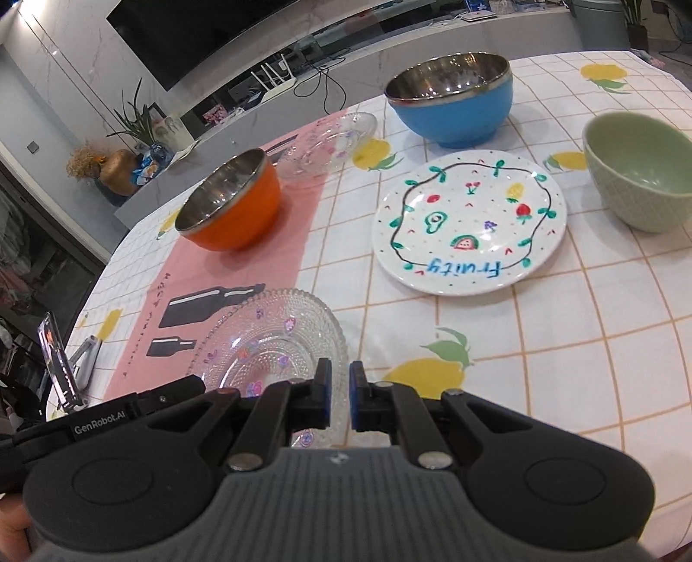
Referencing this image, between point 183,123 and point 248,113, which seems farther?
point 183,123

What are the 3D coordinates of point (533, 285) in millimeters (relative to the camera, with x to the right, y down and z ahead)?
(116, -3, 172)

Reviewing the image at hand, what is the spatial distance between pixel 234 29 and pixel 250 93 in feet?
1.36

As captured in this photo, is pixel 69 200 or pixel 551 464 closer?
pixel 551 464

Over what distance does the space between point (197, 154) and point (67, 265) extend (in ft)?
5.50

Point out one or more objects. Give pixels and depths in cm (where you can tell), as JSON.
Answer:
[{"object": "clear beaded glass plate", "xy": [268, 337]}, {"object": "stand", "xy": [86, 363], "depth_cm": 41.2}, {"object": "white plate", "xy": [472, 221], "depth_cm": 22.1}, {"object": "pale green bowl", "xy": [640, 169]}, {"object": "orange steel-lined bowl", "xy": [233, 207], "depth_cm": 28.4}, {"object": "smaller glass plate", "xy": [328, 143]}]

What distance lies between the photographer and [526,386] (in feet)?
0.47

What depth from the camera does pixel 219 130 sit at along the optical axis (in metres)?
1.54

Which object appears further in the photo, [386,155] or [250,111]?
[250,111]

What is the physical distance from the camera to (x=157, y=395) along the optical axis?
5.84 inches

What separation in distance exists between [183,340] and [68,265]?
280.6 centimetres

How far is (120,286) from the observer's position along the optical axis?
54.1 centimetres

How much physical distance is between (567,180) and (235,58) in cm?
182.9

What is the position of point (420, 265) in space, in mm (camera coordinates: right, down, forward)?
(53, -17, 214)

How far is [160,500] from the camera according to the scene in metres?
0.04

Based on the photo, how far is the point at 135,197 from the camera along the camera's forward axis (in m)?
1.92

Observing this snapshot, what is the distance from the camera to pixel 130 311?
439mm

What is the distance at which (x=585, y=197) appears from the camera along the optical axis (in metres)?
0.18
